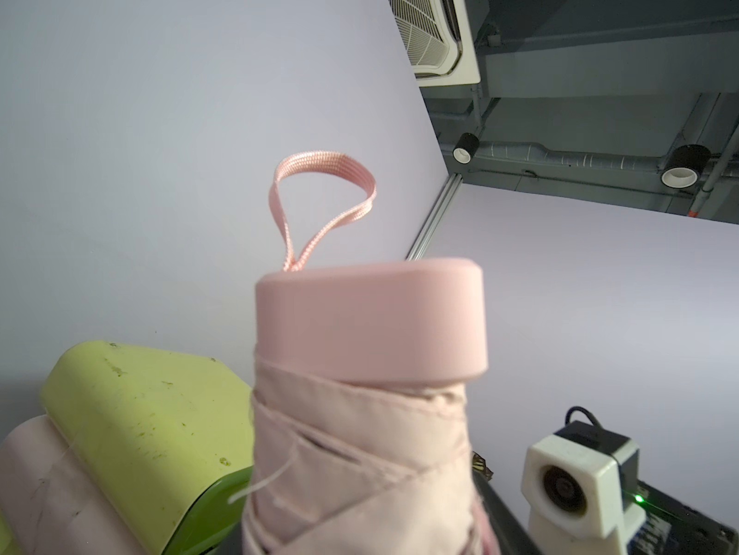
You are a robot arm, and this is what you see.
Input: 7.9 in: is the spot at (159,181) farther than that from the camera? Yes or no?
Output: Yes
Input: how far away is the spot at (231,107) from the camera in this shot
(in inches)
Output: Somewhere near 19.6 in.
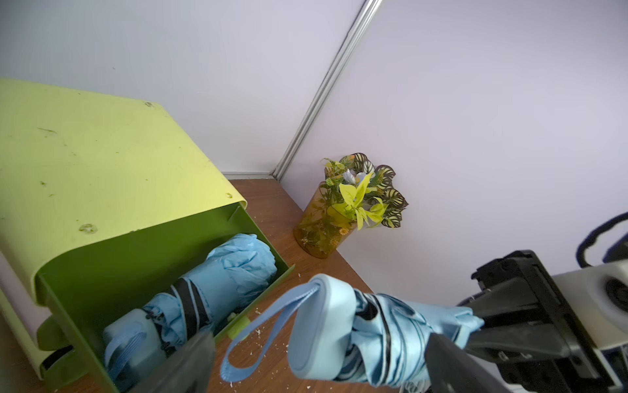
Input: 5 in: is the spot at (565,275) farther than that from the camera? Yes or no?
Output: Yes
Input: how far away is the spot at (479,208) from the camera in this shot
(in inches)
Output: Somewhere near 21.7 in.
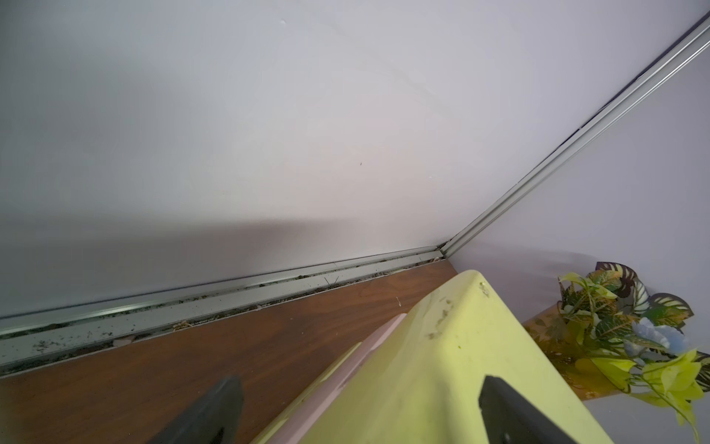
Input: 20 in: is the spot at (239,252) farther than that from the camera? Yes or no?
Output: No
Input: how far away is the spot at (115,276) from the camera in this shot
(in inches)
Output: Somewhere near 9.0 in.
